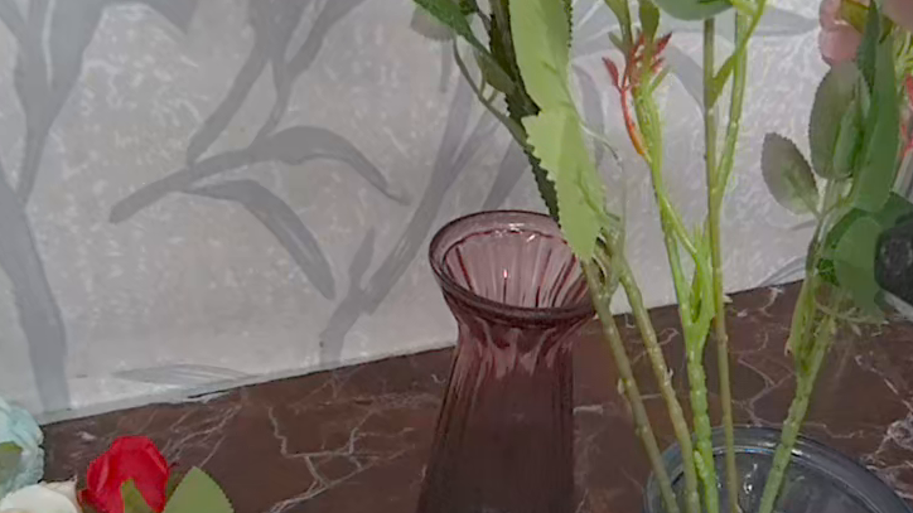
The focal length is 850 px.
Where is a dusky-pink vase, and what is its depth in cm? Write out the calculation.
Location: (497, 440)
Opposite edges: (439, 410), (574, 418)
Span in pixels = √((574 - 439)² + (418 - 410)²) = 135 px
Physical span ≈ 7.3 cm
Depth = focal length × physical span / span in pixels = 850 × 7.3 / 135 = 46.0 cm
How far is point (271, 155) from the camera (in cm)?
61.8
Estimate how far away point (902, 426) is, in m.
0.730
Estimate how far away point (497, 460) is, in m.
0.462
